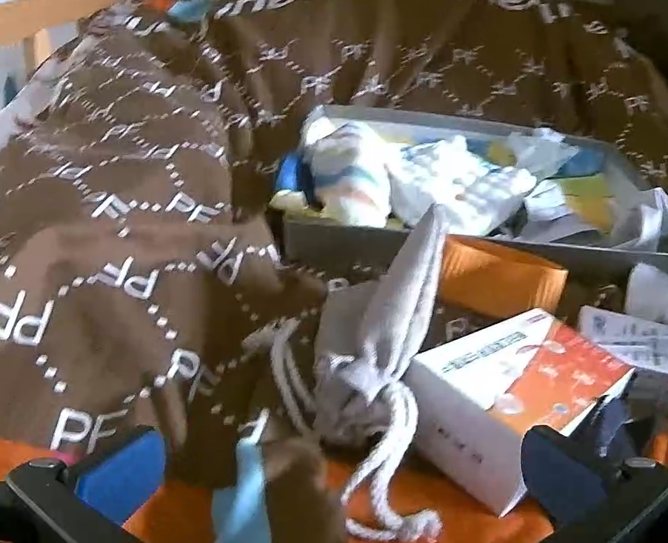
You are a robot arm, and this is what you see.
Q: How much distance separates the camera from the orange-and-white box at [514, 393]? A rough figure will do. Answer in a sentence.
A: The orange-and-white box at [514, 393] lies at roughly 24cm from the camera.
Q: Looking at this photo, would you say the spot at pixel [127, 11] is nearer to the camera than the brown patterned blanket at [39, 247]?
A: No.
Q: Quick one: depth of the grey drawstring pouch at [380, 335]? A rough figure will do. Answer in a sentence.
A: From the viewpoint of this photo, the grey drawstring pouch at [380, 335] is 25cm away.
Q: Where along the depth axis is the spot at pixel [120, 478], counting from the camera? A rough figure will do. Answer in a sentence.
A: Along the camera's viewing axis, the spot at pixel [120, 478] is 11cm out.
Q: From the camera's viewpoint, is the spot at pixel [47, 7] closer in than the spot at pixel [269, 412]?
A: No.
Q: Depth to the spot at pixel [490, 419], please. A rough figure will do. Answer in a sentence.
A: The camera sees the spot at pixel [490, 419] at a depth of 23cm.
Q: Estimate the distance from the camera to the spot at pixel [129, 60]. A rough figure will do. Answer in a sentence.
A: The camera is separated from the spot at pixel [129, 60] by 62cm.
